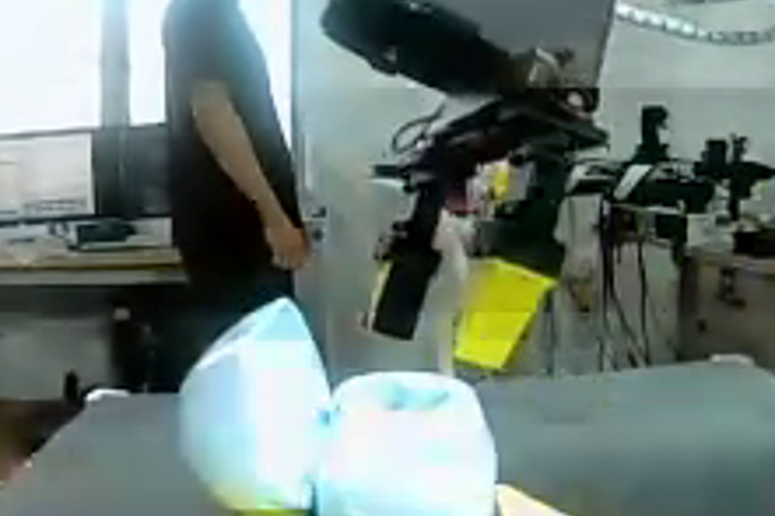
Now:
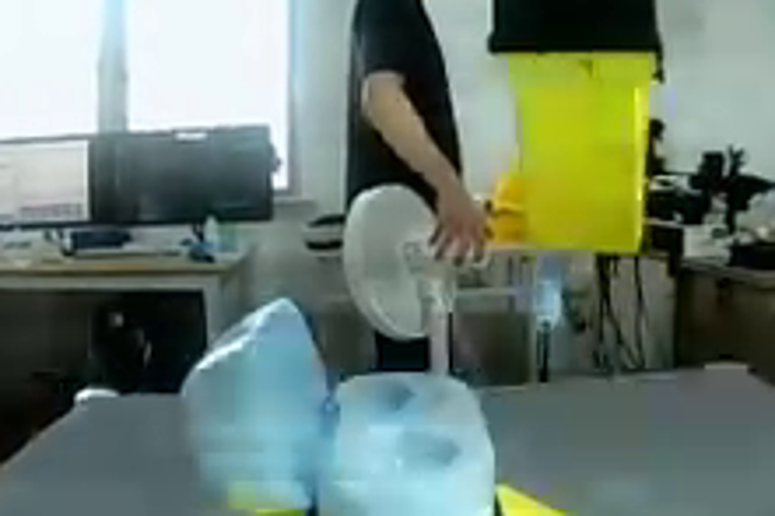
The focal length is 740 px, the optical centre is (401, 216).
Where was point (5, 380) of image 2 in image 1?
[13, 376]
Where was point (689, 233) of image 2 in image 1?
[692, 220]
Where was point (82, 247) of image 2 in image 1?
[87, 241]
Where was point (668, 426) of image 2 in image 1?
[672, 421]
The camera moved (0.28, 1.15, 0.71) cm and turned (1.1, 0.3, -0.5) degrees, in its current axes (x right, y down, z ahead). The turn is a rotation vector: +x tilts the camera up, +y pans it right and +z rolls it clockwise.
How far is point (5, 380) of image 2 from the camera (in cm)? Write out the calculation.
In image 1: (13, 376)
Lens distortion: too large to triangulate
Depth by eye ~ 260.9 cm
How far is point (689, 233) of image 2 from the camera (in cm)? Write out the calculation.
In image 1: (692, 220)
Lens distortion: too large to triangulate
Depth by eye ~ 185.2 cm
